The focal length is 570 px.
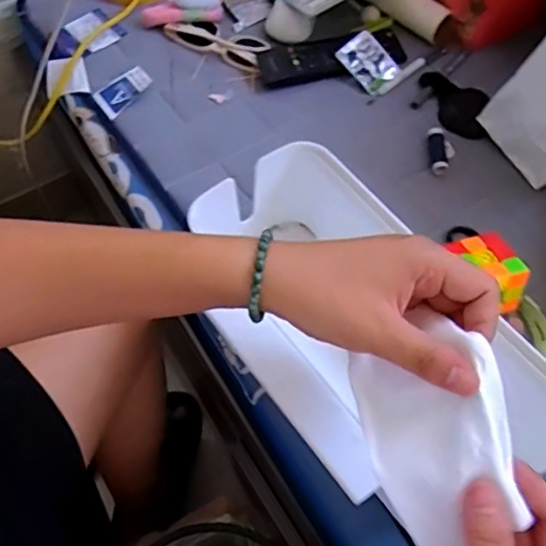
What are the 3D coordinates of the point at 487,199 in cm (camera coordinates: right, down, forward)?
(23.9, -8.2, 63.1)

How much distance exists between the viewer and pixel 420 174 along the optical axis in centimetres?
64.2

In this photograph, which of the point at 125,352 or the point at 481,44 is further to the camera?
the point at 481,44

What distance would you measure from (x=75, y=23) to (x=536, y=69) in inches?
23.27

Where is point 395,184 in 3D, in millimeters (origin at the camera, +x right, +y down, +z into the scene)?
(138, -99, 638)

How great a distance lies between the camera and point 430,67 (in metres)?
0.721

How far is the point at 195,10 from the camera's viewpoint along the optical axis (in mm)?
747

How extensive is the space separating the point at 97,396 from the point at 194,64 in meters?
0.444

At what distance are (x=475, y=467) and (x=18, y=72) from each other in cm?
90.3

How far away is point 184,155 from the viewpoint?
657 millimetres

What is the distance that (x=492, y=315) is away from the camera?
294mm

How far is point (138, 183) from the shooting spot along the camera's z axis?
655mm

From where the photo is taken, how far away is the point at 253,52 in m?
0.719

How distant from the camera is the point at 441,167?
2.071ft

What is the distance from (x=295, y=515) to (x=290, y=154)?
38.1 centimetres

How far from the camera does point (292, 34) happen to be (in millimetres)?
750

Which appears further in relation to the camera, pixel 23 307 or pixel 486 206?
pixel 486 206

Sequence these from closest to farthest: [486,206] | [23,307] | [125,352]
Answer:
[23,307], [125,352], [486,206]

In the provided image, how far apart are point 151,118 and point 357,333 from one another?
0.479m

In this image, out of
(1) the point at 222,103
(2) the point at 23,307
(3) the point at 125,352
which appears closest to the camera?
(2) the point at 23,307

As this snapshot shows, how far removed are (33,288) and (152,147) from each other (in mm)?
377

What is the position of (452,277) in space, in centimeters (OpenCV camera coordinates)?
(9.4, 0.3, 29.8)

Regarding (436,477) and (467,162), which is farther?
(467,162)
